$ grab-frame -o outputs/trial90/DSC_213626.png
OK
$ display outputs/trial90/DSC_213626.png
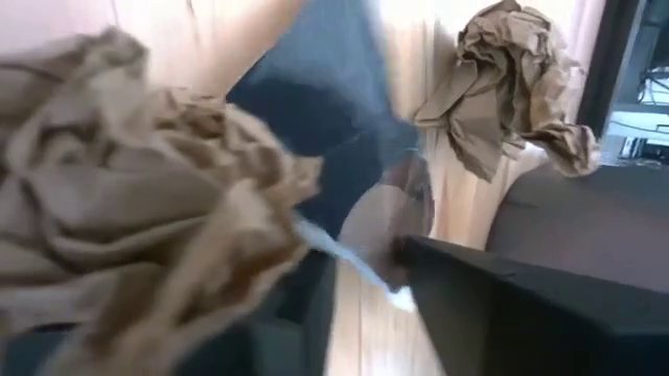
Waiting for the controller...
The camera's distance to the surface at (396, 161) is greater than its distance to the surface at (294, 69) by 2.7 cm.
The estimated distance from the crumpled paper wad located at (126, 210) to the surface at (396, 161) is 8.1 cm.
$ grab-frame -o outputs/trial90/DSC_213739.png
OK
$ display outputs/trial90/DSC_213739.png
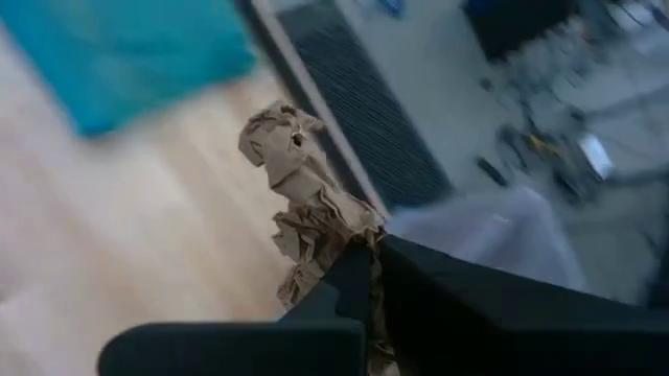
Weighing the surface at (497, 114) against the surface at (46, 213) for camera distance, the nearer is the surface at (46, 213).
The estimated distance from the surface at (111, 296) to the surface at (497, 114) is 234.6 cm.
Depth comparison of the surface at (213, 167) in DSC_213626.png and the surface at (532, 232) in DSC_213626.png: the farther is the surface at (532, 232) in DSC_213626.png.
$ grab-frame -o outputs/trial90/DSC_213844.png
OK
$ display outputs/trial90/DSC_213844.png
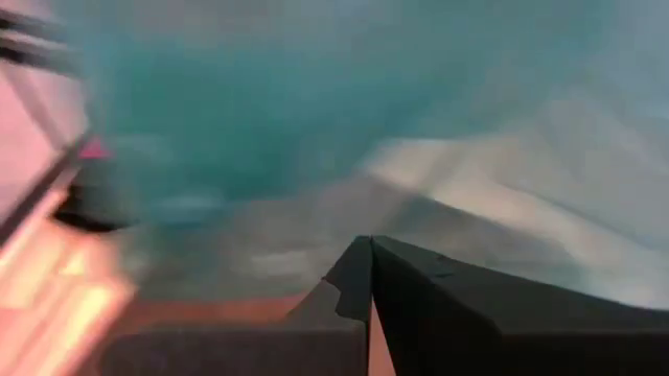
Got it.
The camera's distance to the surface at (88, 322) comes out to 29.5 cm.
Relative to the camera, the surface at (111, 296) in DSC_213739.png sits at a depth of 32.6 cm.
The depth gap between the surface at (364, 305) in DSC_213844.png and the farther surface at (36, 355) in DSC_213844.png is 20.6 cm.
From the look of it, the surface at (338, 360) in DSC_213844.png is 3.8 cm from the camera.
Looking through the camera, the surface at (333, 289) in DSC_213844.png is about 7.1 cm away.
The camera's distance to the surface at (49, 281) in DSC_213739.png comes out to 30.3 cm.
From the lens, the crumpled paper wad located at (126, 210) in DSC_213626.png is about 5.9 cm away.
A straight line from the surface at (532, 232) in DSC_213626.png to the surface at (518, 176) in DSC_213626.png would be 5.3 cm long.
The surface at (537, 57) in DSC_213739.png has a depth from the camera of 228.0 cm.
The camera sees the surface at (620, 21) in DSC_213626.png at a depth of 26.5 cm.
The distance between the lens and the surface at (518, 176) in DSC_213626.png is 24.2 cm.
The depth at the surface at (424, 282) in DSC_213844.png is 7.1 cm.
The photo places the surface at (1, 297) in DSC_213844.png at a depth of 28.8 cm.
